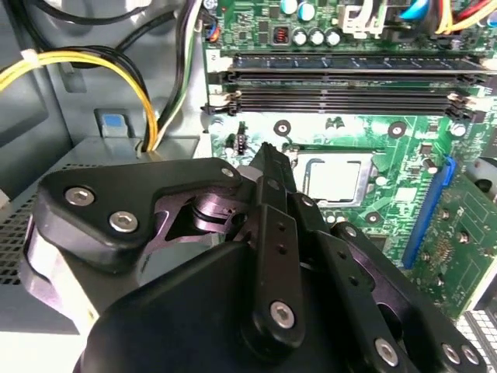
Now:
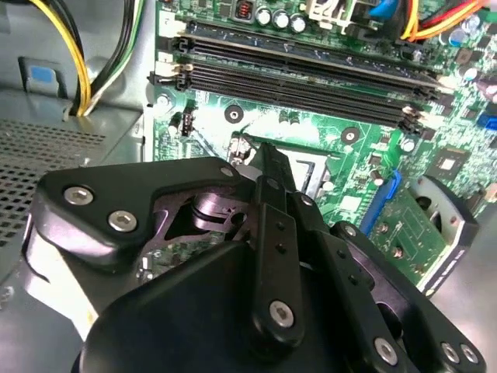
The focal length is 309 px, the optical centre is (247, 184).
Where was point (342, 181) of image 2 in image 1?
[394, 174]
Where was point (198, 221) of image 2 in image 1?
moved
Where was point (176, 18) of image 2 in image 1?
[222, 53]
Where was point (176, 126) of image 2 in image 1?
[232, 146]
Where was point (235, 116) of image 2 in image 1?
[284, 129]
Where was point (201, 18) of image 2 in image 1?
[243, 48]
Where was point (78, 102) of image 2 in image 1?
[147, 139]
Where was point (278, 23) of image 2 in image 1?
[314, 41]
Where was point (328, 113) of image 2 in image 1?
[372, 113]
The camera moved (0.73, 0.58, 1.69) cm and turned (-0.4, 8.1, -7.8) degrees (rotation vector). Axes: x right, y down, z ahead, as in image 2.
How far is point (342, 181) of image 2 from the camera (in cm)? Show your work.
Match in image 1: (394, 174)
Lens distortion: small
Without the rotation = (394, 174) rotated by (0.4, -8.1, 7.8) degrees = (344, 189)
Shift in y = 189 - 181 = 8 px, too small to triangulate
Estimated depth: about 21.6 cm
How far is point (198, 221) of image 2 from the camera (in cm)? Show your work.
Match in image 1: it moved, so can't triangulate
Estimated depth: about 11.4 cm
